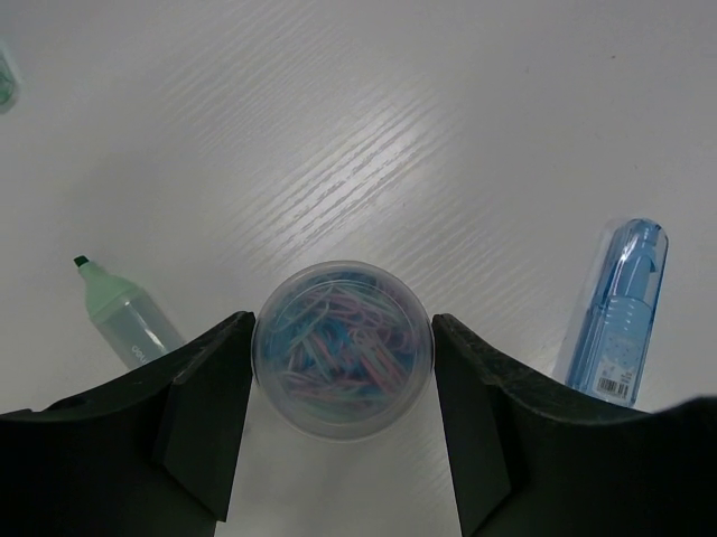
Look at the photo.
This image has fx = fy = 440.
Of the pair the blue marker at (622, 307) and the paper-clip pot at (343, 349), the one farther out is the blue marker.
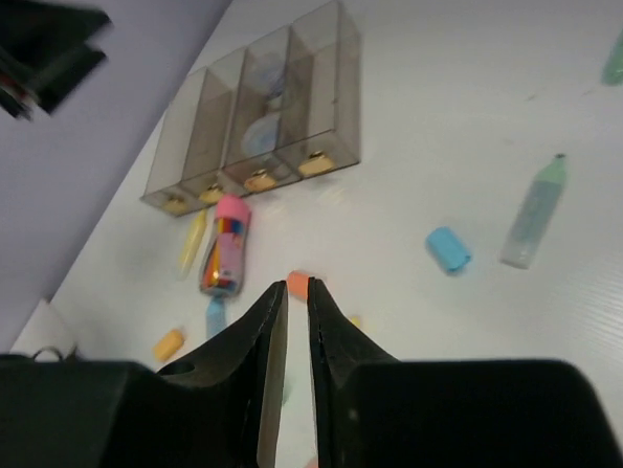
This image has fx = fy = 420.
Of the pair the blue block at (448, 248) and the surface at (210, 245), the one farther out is the surface at (210, 245).
